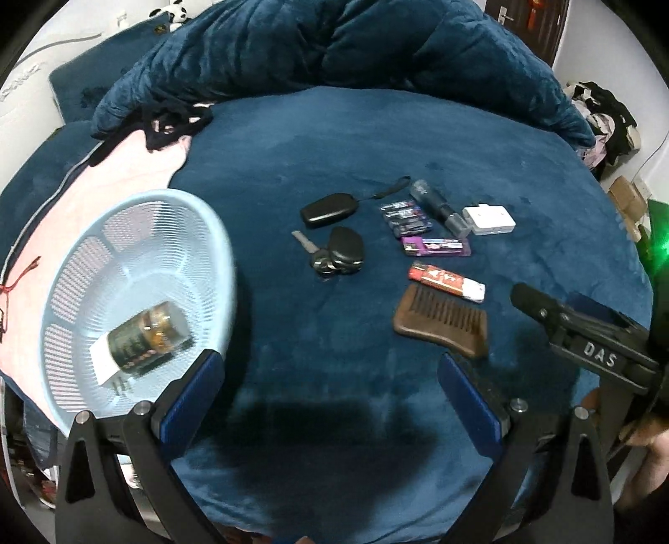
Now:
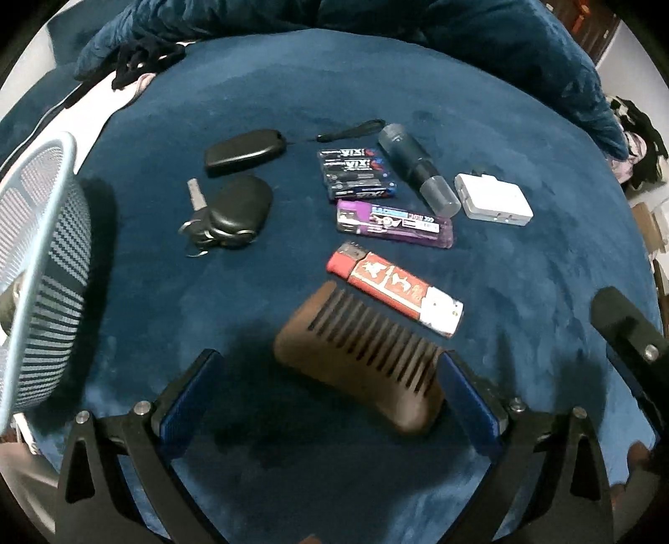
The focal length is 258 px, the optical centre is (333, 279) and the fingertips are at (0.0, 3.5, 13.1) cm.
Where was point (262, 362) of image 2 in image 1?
[387, 335]
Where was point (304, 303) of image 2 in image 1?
[401, 298]
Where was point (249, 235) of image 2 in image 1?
[360, 264]
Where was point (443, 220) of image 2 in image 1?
[462, 239]
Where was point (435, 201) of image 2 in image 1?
[456, 229]
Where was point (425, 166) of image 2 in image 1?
[445, 208]
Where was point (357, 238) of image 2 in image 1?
[419, 258]
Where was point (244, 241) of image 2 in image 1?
[356, 268]
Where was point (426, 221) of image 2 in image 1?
[454, 242]
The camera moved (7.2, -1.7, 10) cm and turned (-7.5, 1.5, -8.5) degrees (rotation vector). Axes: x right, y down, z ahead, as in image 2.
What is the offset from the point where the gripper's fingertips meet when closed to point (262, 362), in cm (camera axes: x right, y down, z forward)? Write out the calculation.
In image 1: (387, 335)
Lens distortion: small
Corrected for the turn = (387, 335) rotated by (7.5, -1.5, 8.5) degrees = (373, 307)
Disparity in x = 373 − 262 = 111 px
Pixels from centre = 373 − 333 = 40 px
Depth = (focal length × move right − pixels from centre × move ahead) / disparity = (258 × 7.2 − 40 × 10) / 111 = (1857.6 − 400) / 111 = 1457.6 / 111 = 13.1 cm
Right of the camera ≈ -3.9 cm
Down from the camera ≈ 4.5 cm
From the fingertips = (right, down, depth) − fingertips = (-3.9, 4.5, 13.1) − (0.0, 3.5, 13.1) = (-3.9, 1.0, 0.0) cm
Would closing now pinch that exact spot? maybe
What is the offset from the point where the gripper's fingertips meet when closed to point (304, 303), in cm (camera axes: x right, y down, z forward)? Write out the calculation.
In image 1: (401, 298)
Lens distortion: small
Corrected for the turn = (401, 298) rotated by (7.5, -1.5, 8.5) degrees = (393, 274)
Disparity in x = 393 − 304 = 89 px
Pixels from centre = 393 − 333 = 60 px
Depth = (focal length × move right − pixels from centre × move ahead) / disparity = (258 × 7.2 − 60 × 10) / 89 = (1857.6 − 600) / 89 = 1257.6 / 89 = 14.1 cm
Right of the camera = (x − centre x) × depth / focal length = (304 − 333) × 14.1 / 258 = -1.6 cm
Down from the camera = (y − centre y) × depth / focal length = (303 − 279) × 14.1 / 258 = 1.3 cm
From the fingertips = (right, down, depth) − fingertips = (-1.6, 1.3, 14.1) − (0.0, 3.5, 13.1) = (-1.6, -2.2, 1.0) cm
Would closing now pinch that exact spot? no
